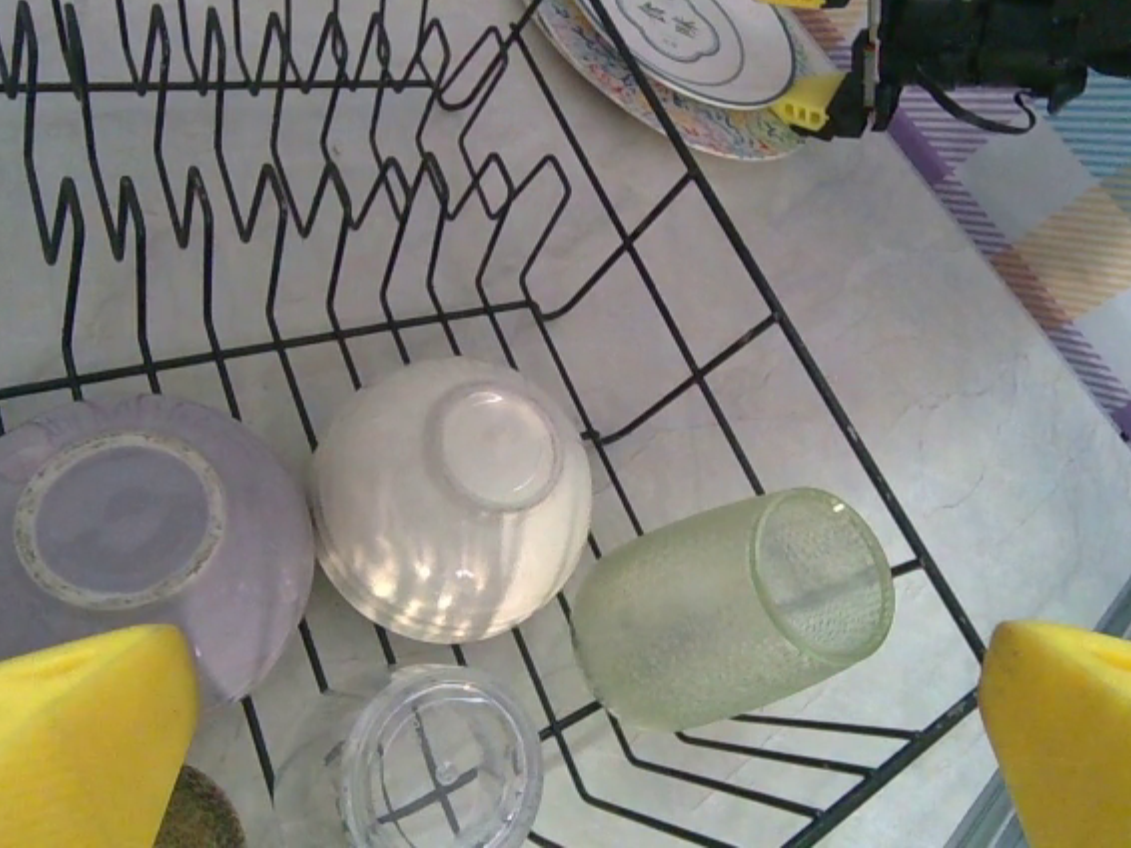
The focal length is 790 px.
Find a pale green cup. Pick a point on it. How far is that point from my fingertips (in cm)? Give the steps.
Where the fingertips would meet: at (586, 667), depth ≈ 9.3 cm
Pale green cup: at (732, 609), depth ≈ 24.6 cm
Forward = object depth - fingertip depth = 24.6 - 9.3 = 15.3 cm
Right of the fingertips ≈ 4.7 cm
Down from the fingertips ≈ 4.0 cm
Total distance = sqrt(forward^2 + right^2 + down^2) = sqrt(15.3^2 + 4.7^2 + 4.0^2) = 16.5 cm
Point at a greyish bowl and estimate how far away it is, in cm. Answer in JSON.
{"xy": [122, 539], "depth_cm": 21.2}
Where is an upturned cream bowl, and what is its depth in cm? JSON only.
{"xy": [452, 499], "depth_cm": 26.4}
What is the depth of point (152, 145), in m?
0.376
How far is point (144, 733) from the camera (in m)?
0.084
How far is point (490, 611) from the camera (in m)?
0.279
